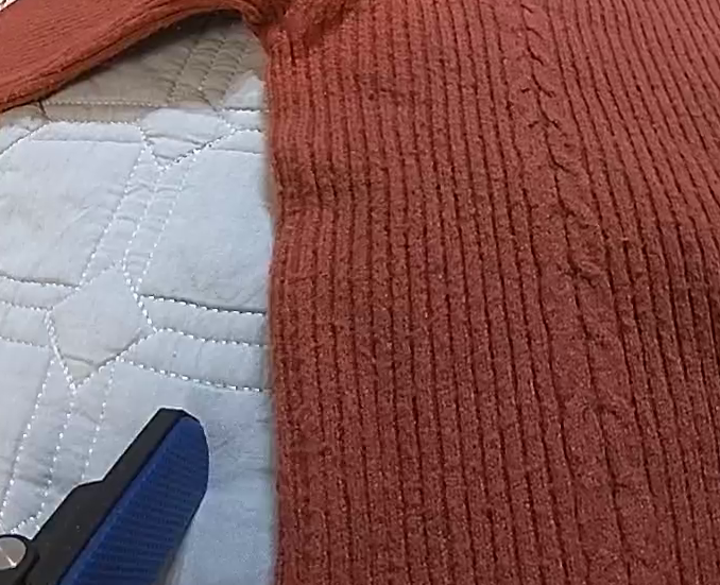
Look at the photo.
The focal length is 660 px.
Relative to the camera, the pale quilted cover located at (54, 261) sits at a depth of 0.149 m.
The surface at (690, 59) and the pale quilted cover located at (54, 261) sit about 0.171 m from each other.
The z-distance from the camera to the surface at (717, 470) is 0.095 m.
